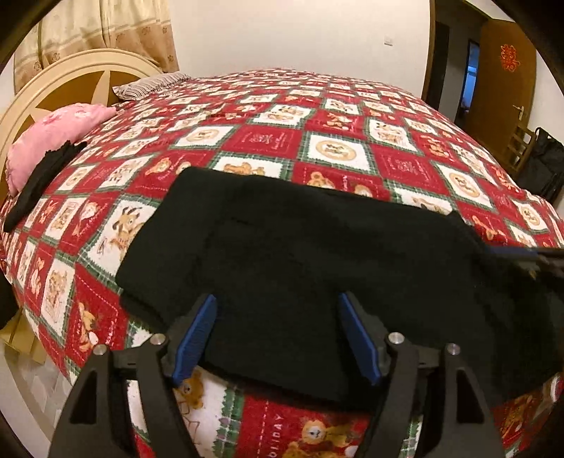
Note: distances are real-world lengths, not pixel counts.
[INFO] dist the spot at pixel (437,239) to the spot at pixel (124,268): 0.220 m
[INFO] the spot at pixel (124,268) distance to camera: 0.118 m
[INFO] closer to viewer the spot at pixel (118,146) vs the spot at pixel (437,239): the spot at pixel (437,239)
